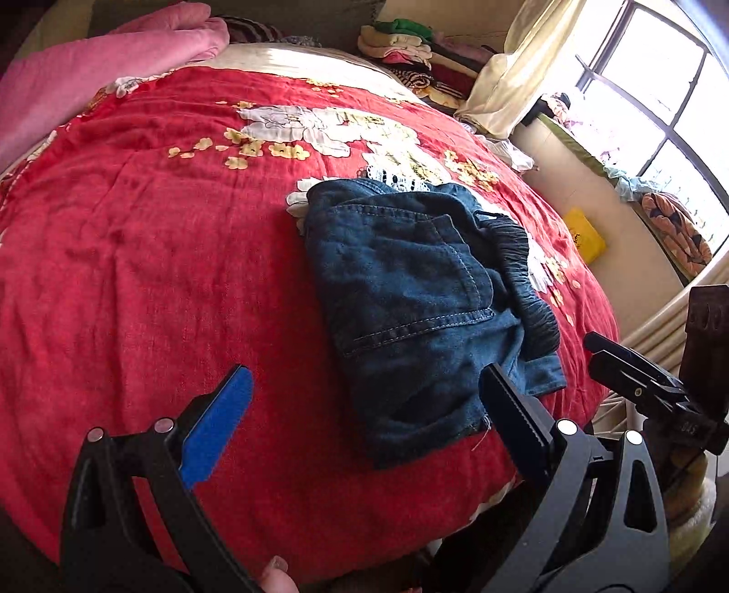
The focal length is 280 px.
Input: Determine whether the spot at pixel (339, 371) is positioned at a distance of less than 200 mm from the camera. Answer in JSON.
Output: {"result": true}
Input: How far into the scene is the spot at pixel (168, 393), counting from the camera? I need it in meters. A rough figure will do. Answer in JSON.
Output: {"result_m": 0.11}
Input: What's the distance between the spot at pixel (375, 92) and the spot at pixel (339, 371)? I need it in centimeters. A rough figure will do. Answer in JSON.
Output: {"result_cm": 68}
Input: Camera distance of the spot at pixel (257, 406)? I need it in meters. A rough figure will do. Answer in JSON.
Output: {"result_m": 0.12}
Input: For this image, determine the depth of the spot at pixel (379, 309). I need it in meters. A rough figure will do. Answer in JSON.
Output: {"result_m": 0.14}
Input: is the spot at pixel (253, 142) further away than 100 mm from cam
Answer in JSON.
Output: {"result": true}
